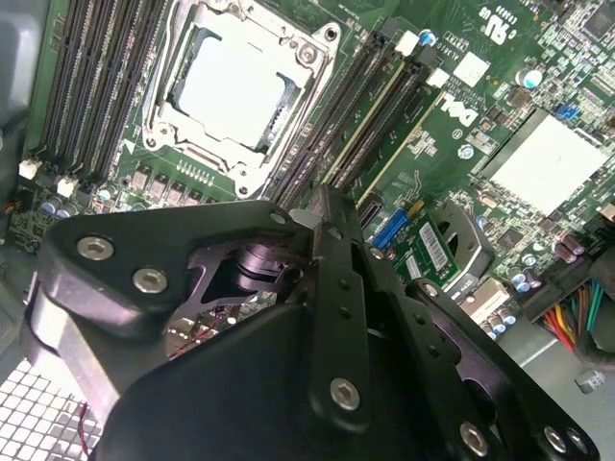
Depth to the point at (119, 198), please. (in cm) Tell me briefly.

The z-distance from the camera to the point at (119, 198) is 22.6 cm.

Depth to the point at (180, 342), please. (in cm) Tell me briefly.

The z-distance from the camera to the point at (180, 342) is 25.7 cm.

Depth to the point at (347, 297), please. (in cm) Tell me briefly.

The z-distance from the camera to the point at (347, 297) is 9.2 cm.

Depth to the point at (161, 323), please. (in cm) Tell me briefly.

The z-distance from the camera to the point at (161, 323) is 7.1 cm.

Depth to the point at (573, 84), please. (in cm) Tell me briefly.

The z-distance from the camera to the point at (573, 84) is 18.4 cm.

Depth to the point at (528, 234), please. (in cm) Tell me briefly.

The z-distance from the camera to the point at (528, 234) is 23.0 cm.

